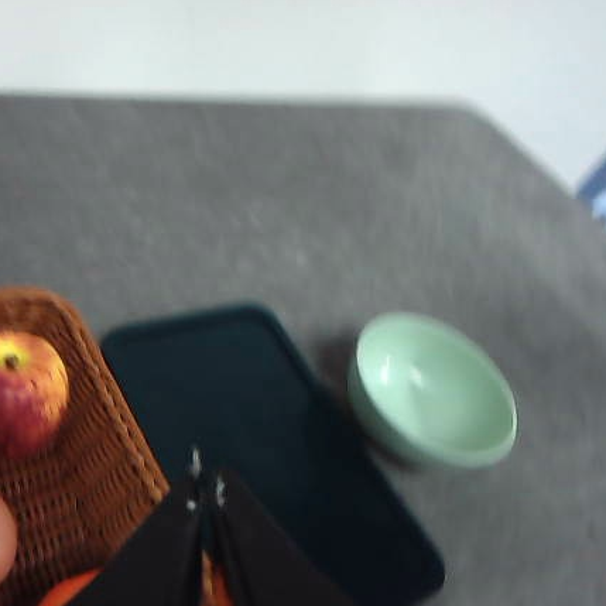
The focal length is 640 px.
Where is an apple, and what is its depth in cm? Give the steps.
Pixel: (7, 383)
Edges: (6, 331), (6, 456)
Size in the image = 456 − 331 = 125 px
Real size ≈ 7.4 cm
Distance from the camera = focal length × real size ÷ size in the image = 640 × 7.4 ÷ 125 = 37.9 cm
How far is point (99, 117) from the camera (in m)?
0.708
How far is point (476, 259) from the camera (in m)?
0.759
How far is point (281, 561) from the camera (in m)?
0.091
